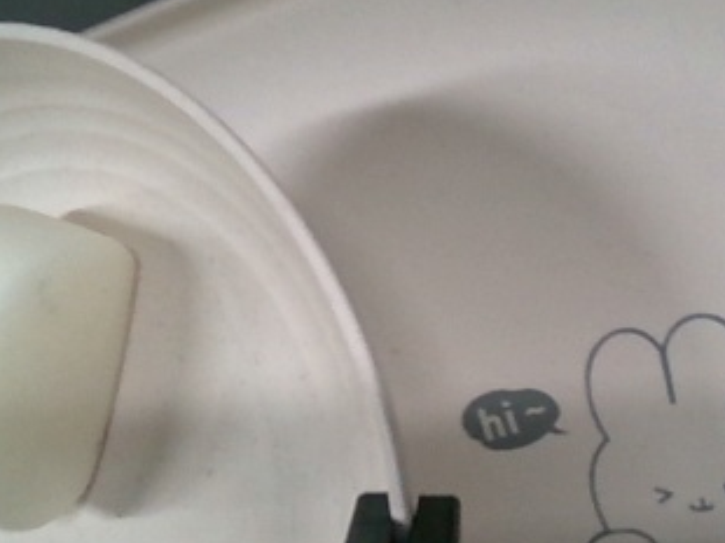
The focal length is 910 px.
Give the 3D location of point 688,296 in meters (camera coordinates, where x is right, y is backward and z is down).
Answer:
(0.079, -0.212, 0.006)

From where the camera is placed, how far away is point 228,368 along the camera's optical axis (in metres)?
0.18

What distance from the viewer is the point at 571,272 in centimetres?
22.7

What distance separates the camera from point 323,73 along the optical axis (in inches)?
10.25

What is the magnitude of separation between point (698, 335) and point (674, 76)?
63 millimetres

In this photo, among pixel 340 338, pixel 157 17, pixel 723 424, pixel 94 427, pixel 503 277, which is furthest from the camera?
pixel 157 17

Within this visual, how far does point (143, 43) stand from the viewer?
293 mm

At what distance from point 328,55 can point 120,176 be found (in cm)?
9.4

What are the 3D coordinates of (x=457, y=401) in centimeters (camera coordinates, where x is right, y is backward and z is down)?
(2.6, -24.3, 3.5)

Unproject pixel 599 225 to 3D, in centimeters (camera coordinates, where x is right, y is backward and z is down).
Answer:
(6.0, -22.3, -1.1)

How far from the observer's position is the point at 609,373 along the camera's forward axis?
223 mm

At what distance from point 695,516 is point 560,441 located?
0.04m

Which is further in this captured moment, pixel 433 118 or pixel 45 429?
pixel 433 118

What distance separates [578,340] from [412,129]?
7.3 centimetres

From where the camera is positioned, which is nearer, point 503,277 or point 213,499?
point 213,499

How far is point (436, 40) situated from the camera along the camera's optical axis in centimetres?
24.3

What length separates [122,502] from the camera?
197mm

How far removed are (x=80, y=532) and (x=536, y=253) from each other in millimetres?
125

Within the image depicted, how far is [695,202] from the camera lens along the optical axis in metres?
0.21

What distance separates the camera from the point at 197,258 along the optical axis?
184mm

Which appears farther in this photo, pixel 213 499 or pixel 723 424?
pixel 723 424

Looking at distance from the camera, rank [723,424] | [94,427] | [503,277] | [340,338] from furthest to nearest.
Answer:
[503,277], [723,424], [94,427], [340,338]

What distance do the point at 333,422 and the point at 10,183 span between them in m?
0.09
